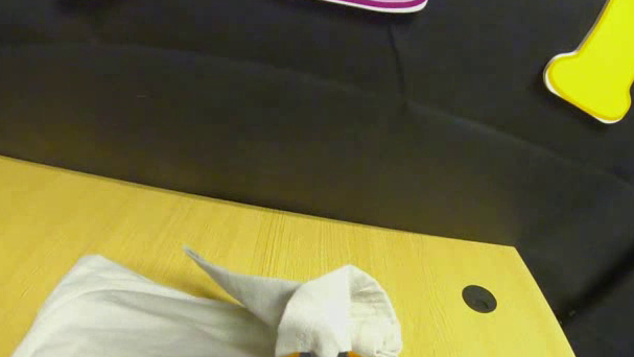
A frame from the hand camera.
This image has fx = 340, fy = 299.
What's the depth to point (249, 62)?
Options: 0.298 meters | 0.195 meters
0.298 meters
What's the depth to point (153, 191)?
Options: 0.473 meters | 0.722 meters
0.473 meters
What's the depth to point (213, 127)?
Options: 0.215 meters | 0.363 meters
0.363 meters
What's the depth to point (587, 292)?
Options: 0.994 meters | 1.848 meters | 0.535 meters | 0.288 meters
0.535 meters
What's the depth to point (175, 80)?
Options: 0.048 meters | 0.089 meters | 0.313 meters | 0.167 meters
0.313 meters
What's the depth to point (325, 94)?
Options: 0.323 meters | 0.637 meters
0.323 meters
